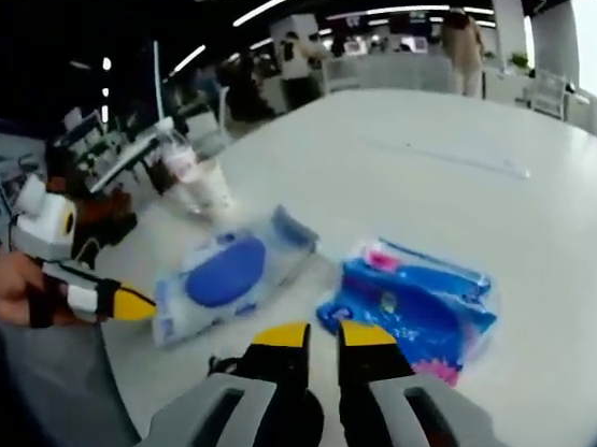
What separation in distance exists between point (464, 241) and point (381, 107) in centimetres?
56.0

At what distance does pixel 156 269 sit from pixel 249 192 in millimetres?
205

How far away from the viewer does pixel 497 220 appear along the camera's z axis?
195mm

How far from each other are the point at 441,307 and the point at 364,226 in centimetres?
13.6

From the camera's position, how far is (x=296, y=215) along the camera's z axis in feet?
1.004

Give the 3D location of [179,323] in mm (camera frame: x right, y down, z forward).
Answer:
(-132, 109, 207)

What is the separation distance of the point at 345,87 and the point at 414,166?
276.0 centimetres

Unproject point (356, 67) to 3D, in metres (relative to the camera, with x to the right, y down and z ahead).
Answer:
(0.700, -1.995, 2.334)

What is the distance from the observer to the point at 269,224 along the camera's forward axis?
0.290 metres

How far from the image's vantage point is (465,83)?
64.97 inches

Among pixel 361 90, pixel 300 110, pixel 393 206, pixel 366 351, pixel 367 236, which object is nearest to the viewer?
pixel 366 351

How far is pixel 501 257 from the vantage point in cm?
16.2

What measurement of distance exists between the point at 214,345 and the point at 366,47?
3752 mm

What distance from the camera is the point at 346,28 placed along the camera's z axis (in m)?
2.466

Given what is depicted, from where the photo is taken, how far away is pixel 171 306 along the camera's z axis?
22.3 cm

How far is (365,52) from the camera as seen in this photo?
2579 mm

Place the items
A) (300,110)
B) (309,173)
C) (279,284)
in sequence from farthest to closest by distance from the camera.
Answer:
1. (300,110)
2. (309,173)
3. (279,284)

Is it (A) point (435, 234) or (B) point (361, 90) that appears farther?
(B) point (361, 90)

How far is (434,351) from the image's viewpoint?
0.412 ft

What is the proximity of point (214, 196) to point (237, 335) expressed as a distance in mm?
203

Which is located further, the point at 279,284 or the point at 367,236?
the point at 367,236

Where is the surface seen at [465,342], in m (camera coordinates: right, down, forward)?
(0.119, 0.089, 0.116)

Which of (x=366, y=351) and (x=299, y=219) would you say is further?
(x=299, y=219)
